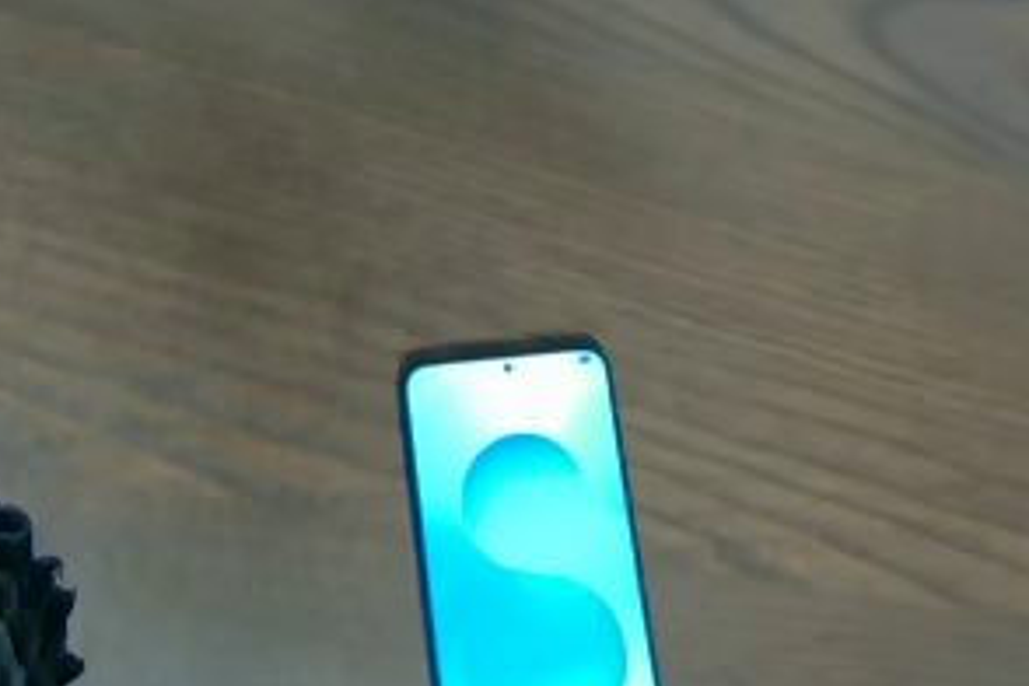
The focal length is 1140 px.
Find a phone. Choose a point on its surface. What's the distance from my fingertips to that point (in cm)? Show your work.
Where the fingertips would meet: pixel (586, 634), depth ≈ 9.5 cm
Phone: pixel (530, 558), depth ≈ 37.7 cm
Forward = object depth - fingertip depth = 37.7 - 9.5 = 28.2 cm
Right of the fingertips ≈ -2.2 cm
Down from the fingertips ≈ 7.4 cm
Total distance = √(forward² + right² + down²) = √(28.2² + (-2.2)² + 7.4²) = 29.2 cm
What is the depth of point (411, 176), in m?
0.407
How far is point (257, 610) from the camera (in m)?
0.348
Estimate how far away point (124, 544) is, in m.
0.340
